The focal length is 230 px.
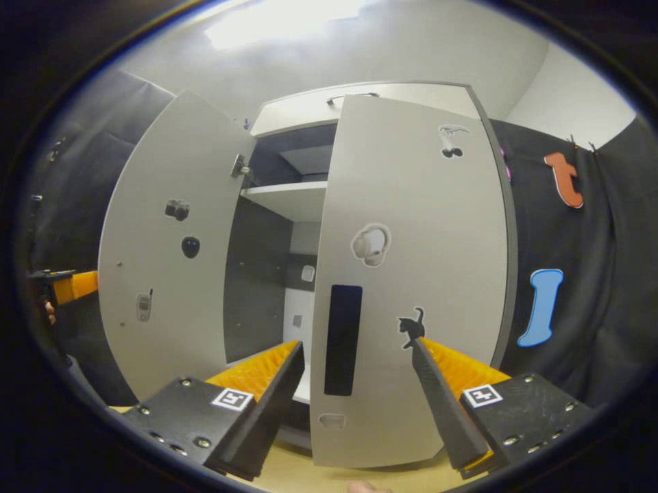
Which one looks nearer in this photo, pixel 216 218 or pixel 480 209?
pixel 480 209

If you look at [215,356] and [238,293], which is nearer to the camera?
[215,356]

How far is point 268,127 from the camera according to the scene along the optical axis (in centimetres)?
44.7

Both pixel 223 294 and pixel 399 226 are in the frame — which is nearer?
pixel 399 226

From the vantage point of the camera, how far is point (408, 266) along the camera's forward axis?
0.236 metres

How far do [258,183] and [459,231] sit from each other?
1.509ft

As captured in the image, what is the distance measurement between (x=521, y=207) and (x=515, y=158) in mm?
221

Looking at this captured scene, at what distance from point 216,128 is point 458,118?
456 mm

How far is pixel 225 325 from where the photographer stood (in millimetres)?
432

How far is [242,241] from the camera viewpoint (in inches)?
19.41

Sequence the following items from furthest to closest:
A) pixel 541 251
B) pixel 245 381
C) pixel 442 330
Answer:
pixel 541 251 > pixel 442 330 > pixel 245 381

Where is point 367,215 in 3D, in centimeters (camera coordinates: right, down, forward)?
(4.2, -4.0, 24.2)

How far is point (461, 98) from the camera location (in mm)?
301

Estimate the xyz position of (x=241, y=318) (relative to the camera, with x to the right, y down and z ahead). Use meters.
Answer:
(-0.220, 0.196, 0.487)

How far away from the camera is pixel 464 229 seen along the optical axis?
0.241 meters

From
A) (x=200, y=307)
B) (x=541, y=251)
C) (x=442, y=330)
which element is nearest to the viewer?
(x=442, y=330)

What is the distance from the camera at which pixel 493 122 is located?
0.560m

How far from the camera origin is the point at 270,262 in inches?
23.38

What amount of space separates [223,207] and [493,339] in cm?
54.8

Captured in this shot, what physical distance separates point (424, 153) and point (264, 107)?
1.626 feet

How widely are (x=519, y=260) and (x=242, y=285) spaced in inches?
31.83

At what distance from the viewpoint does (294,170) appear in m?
0.647

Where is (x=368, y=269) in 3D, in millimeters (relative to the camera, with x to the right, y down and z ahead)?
(43, 29, 236)
